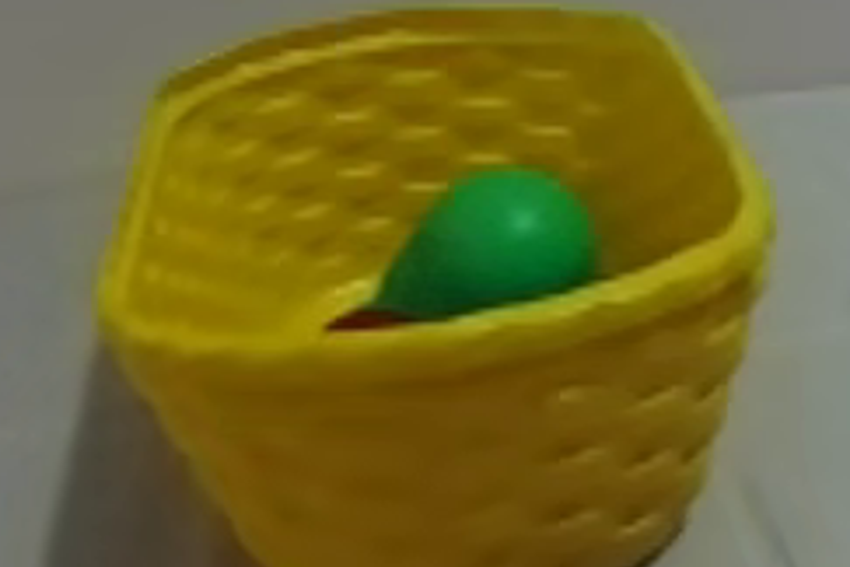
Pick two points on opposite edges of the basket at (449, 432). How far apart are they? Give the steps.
Physical span ≈ 16.9 cm
Edge pixels: (96, 313), (753, 313)
Span in pixels = 753 - 96 = 657 px
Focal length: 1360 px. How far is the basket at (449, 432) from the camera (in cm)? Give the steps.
Depth = focal length × physical span / span in pixels = 1360 × 16.9 / 657 = 35.0 cm
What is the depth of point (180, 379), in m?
0.322
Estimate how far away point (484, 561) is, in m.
0.364
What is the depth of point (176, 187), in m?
0.448
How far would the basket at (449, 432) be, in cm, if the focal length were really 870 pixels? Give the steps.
Depth = focal length × physical span / span in pixels = 870 × 16.9 / 657 = 22.4 cm
